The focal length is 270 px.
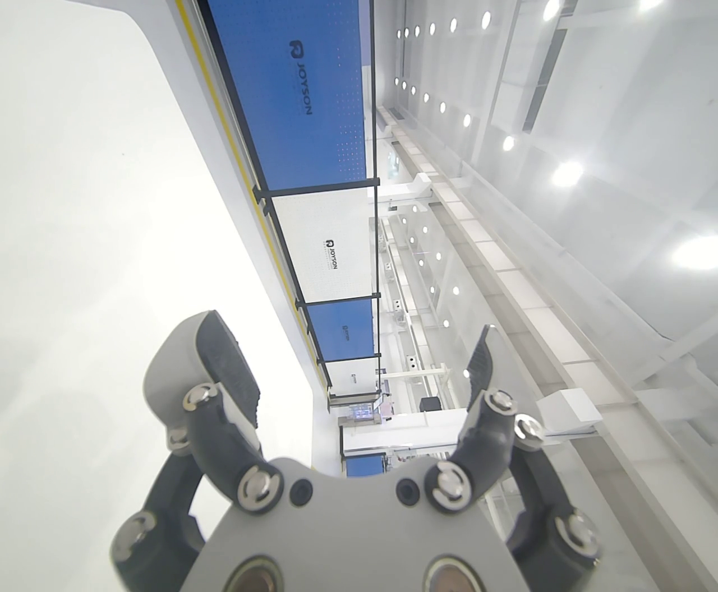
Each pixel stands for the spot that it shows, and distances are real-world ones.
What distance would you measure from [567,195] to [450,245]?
2.388 m

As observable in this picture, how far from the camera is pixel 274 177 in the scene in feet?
7.266

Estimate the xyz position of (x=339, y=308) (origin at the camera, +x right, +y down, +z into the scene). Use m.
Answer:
(-0.165, -0.042, 3.106)

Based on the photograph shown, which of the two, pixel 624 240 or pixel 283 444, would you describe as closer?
pixel 283 444

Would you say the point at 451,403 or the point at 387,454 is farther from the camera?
the point at 451,403

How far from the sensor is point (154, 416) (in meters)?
0.251

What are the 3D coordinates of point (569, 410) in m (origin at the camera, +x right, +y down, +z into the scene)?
(2.139, 0.978, 2.483)

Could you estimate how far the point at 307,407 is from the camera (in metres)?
0.895

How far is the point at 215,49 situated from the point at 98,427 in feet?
7.611

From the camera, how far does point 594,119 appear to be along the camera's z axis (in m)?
2.447

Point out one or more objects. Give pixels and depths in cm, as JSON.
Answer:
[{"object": "table", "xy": [84, 224], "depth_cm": 19.7}]

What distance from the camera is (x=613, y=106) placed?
2.252 m

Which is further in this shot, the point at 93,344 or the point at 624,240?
the point at 624,240

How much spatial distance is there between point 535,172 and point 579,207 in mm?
835

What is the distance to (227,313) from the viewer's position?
0.414m

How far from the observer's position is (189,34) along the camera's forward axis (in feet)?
4.381

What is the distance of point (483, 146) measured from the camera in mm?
4176

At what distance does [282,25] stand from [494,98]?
12.123 ft
